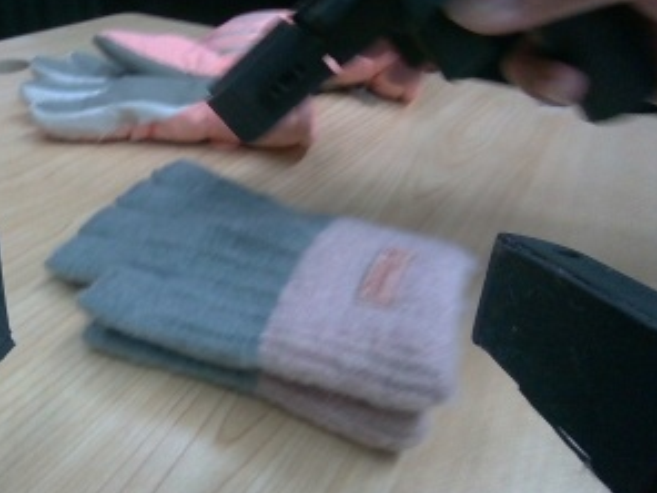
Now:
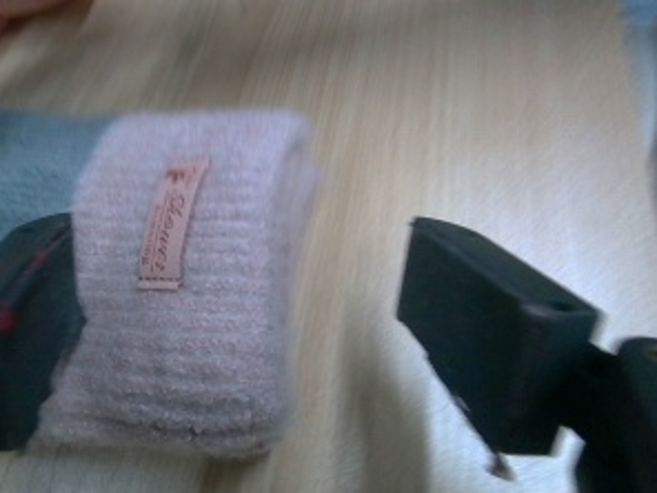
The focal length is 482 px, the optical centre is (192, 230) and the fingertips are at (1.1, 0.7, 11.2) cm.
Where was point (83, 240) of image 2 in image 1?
[317, 266]
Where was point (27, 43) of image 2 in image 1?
[253, 162]
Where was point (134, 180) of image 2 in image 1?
[358, 248]
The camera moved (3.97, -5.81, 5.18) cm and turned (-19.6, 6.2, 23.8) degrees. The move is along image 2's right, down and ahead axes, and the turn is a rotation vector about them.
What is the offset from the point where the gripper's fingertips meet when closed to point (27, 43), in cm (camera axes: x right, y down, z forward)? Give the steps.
Same point in image 1: (253, 162)
Lens distortion: small
Corrected for the turn = (253, 162) rotated by (19.6, -6.2, -23.8) degrees = (133, -27)
Parallax in x = 133 - 27 = 106 px
Pixels from centre = 133 - 192 = -59 px
Depth = (focal length * move right - pixels from centre * move ahead) / parallax = (482 * 3.97 - (-59) * 5.18) / 106 = (1913.54 - (-305.62)) / 106 = 2219.16 / 106 = 20.9 cm
Right of the camera = (x - centre x) * depth / focal length = (27 - 192) * 20.9 / 482 = -7.2 cm
Down from the camera = (y - centre y) * depth / focal length = (43 - 230) * 20.9 / 482 = -8.1 cm
Offset = (right, down, depth) - fingertips = (-7.2, -8.1, 20.9) - (1.1, 0.7, 11.2) = (-8.3, -8.8, 9.7) cm
Between the fingers? no
